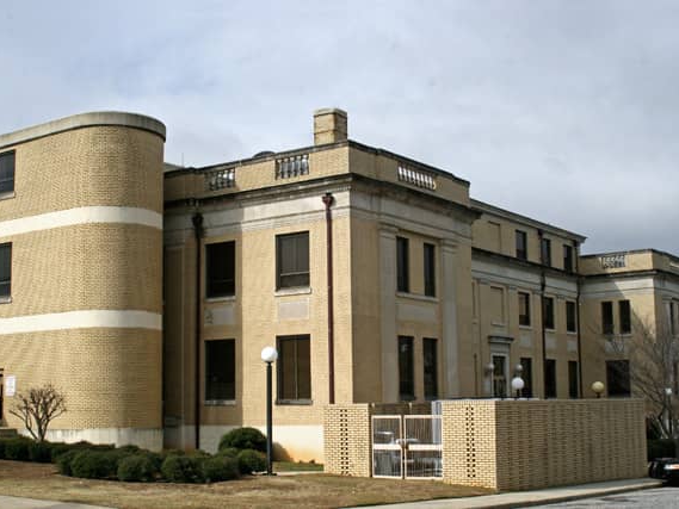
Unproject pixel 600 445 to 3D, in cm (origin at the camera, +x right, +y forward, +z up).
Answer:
(774, 2906, -566)

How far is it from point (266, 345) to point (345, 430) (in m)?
7.01

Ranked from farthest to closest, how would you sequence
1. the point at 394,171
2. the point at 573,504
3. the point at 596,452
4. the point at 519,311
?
the point at 519,311 > the point at 394,171 > the point at 596,452 > the point at 573,504

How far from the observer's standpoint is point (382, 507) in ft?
68.4

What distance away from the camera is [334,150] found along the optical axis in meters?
32.3

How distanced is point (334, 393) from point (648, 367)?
22188 mm

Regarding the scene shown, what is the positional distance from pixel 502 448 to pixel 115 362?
45.3 ft

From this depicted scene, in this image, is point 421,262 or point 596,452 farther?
point 421,262

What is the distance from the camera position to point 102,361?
32190 millimetres

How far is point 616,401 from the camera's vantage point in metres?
30.2

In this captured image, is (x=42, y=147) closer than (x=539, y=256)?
Yes

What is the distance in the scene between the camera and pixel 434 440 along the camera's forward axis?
84.2ft

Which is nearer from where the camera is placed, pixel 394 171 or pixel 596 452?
pixel 596 452

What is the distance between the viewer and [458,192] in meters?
37.6

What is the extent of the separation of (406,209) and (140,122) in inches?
379

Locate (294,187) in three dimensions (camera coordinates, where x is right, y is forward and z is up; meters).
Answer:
(-1.52, 32.88, 2.24)

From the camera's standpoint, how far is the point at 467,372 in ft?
119

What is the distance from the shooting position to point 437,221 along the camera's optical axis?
35735 millimetres

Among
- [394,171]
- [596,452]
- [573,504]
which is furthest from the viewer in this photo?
[394,171]

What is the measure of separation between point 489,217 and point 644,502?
27541 millimetres

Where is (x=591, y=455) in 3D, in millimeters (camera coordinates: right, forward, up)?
(7303, 28454, -5849)

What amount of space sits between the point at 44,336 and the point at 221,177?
325 inches

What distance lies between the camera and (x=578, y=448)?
27846 mm
